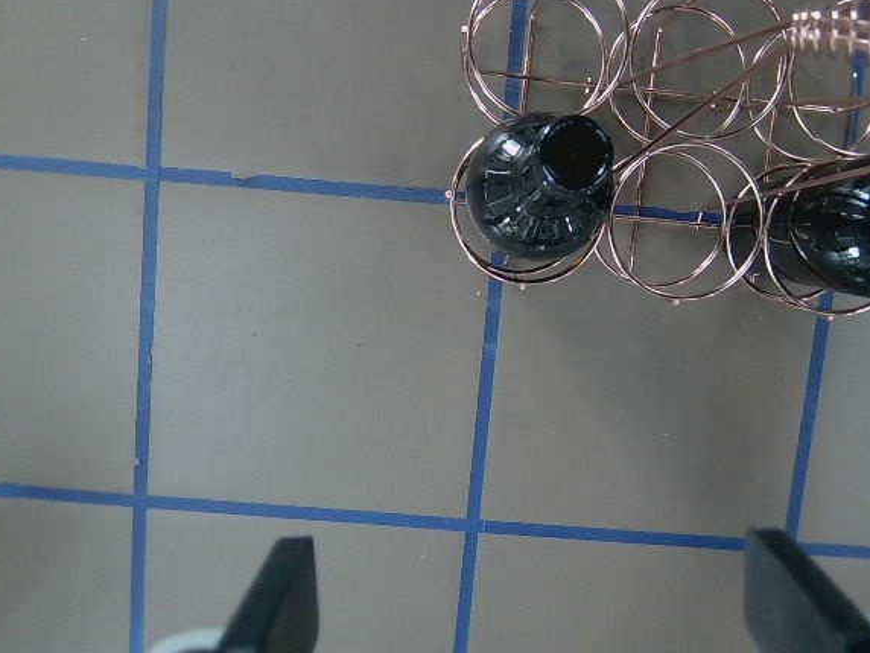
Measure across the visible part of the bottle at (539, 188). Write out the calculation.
Actual size: about 6.8 cm
Edges: (539, 113), (539, 258)
Size in pixels = 258 - 113 = 145 px
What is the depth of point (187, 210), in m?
0.491
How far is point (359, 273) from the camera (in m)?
0.499
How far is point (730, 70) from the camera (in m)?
0.491
